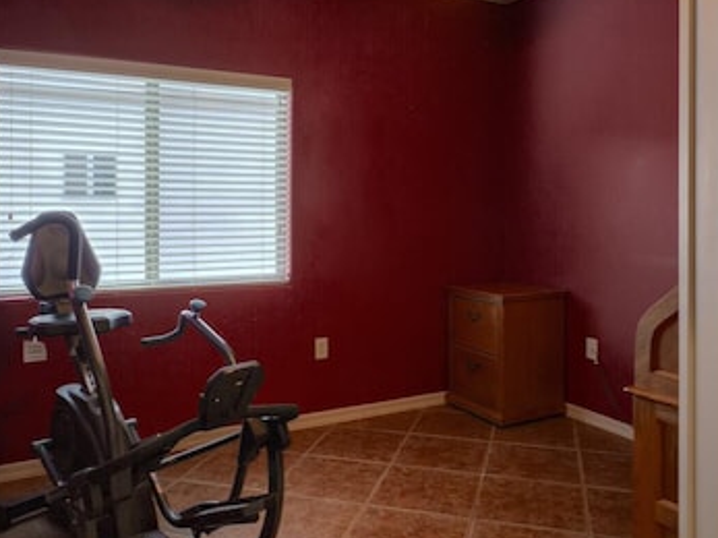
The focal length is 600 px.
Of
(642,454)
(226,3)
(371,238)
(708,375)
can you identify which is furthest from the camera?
(371,238)

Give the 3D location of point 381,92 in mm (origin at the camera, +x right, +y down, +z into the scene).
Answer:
(146, -1119, 3703)

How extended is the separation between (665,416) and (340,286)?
2.28 m

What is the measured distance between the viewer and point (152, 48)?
305cm

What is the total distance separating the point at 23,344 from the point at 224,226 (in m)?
1.11

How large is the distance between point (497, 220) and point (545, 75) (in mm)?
1029

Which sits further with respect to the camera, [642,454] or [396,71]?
[396,71]

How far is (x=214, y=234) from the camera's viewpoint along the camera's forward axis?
335 centimetres

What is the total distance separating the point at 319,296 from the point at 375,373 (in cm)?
62

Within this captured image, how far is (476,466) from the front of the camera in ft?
10.2

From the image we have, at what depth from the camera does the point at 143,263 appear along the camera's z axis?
318cm

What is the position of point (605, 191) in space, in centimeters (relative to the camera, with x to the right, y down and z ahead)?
(145, -46, 348)

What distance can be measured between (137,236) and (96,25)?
3.51 feet

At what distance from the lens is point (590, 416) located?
3.66 m

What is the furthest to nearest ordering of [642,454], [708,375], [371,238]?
[371,238] > [642,454] > [708,375]

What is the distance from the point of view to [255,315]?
3.46m

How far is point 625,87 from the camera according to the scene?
330cm

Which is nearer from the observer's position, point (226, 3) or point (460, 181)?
point (226, 3)

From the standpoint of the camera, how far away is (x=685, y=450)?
145 centimetres

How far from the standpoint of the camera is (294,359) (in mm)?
3583

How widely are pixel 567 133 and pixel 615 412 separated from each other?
1690mm

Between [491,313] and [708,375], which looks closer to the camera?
[708,375]

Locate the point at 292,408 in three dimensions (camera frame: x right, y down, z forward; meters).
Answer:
(-0.23, 0.49, 2.19)
